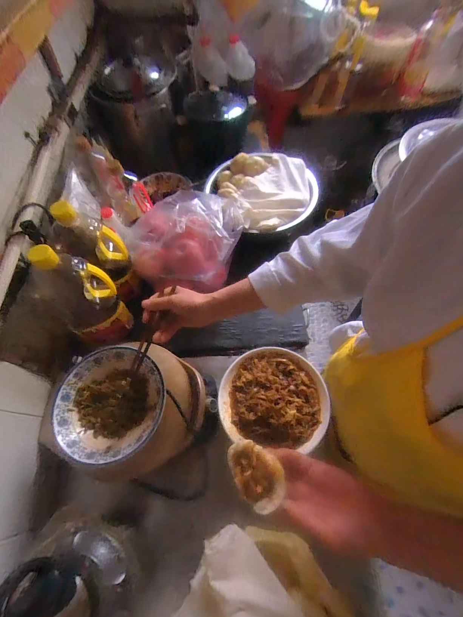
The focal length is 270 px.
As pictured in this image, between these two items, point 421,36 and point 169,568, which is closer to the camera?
point 169,568

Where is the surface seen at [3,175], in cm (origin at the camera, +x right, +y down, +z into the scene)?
(-43.6, -25.5, 51.4)

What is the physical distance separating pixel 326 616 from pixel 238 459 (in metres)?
0.402

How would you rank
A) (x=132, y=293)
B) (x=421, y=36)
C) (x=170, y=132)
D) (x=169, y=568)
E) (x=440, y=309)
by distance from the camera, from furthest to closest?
(x=421, y=36) → (x=170, y=132) → (x=132, y=293) → (x=169, y=568) → (x=440, y=309)

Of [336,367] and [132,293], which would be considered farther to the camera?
[132,293]

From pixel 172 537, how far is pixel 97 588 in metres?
0.187

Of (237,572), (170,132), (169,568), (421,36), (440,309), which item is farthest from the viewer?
(421,36)

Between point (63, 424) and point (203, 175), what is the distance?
4.111ft

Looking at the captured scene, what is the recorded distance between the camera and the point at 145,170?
47.82 inches

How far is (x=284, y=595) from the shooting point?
0.460 metres

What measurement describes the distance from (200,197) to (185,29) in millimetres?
837

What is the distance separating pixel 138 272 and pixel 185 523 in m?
0.570

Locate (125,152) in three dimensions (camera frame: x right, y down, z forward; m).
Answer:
(-0.431, -0.638, 1.098)

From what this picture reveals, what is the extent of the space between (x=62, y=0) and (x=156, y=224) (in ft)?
2.152

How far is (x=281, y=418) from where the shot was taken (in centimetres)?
60.1

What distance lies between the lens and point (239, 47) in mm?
917

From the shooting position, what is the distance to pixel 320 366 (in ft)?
4.871

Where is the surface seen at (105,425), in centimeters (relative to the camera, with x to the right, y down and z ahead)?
(-24.6, 22.8, 52.5)

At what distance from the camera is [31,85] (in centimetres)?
62.2

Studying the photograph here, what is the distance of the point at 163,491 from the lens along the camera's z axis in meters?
0.581

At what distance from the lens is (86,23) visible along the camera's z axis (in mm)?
846

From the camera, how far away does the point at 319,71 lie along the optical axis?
1291mm

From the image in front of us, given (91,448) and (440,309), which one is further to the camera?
(91,448)
